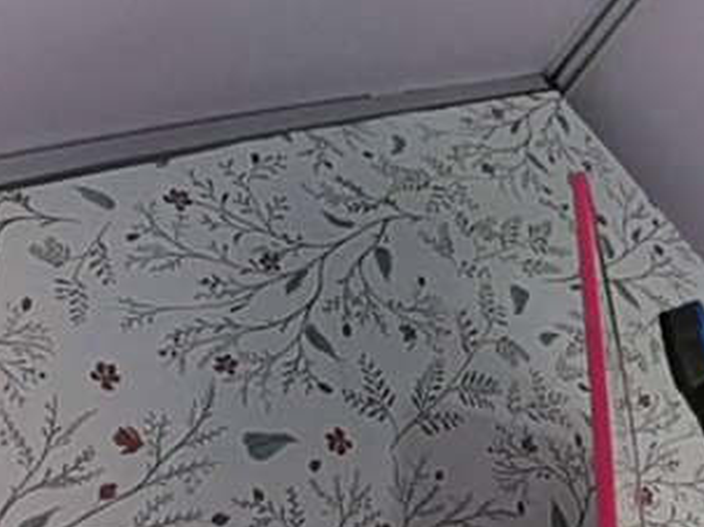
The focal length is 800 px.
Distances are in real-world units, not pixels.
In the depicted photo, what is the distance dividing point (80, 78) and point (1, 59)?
0.213 ft

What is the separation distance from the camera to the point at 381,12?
622 mm

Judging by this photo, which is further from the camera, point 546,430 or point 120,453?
point 546,430

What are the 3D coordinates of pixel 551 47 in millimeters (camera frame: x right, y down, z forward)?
(223, -245, 857)

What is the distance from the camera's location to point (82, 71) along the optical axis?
19.07 inches

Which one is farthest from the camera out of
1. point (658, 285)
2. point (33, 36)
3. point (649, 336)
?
point (658, 285)

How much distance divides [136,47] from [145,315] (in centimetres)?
17.5

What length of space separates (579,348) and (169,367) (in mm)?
326

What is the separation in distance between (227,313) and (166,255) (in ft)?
0.179

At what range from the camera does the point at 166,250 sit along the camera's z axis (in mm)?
502

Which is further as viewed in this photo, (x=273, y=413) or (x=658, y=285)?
(x=658, y=285)

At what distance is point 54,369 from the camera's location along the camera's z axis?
420 millimetres

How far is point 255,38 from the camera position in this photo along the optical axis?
0.562m

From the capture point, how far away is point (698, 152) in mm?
803

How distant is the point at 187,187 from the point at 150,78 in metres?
0.080

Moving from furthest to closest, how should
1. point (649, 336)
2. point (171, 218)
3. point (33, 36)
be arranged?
1. point (649, 336)
2. point (171, 218)
3. point (33, 36)

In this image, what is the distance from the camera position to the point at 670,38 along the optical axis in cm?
79.5

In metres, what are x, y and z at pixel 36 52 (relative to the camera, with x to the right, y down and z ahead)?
(-0.195, -0.124, 0.449)

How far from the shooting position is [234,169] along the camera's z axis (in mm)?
570

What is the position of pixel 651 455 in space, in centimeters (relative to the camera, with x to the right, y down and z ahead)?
(22.6, 15.1, 56.9)

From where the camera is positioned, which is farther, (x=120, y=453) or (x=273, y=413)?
(x=273, y=413)

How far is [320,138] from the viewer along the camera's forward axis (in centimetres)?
63.1

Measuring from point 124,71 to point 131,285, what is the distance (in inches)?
5.73
